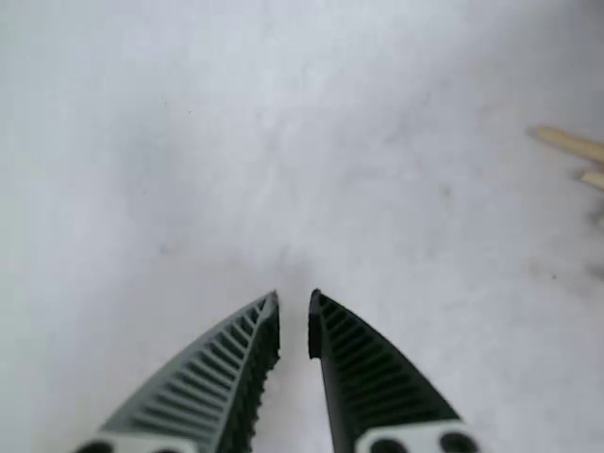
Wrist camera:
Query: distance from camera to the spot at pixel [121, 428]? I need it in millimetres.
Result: 84 mm
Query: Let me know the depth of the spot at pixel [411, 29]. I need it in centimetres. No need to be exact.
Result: 17 cm
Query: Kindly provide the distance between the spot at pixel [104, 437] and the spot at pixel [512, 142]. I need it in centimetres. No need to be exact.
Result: 15 cm
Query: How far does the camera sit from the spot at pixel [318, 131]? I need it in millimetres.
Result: 170 mm
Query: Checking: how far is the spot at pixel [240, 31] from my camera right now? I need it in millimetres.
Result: 191 mm
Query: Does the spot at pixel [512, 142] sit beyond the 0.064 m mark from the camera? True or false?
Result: true
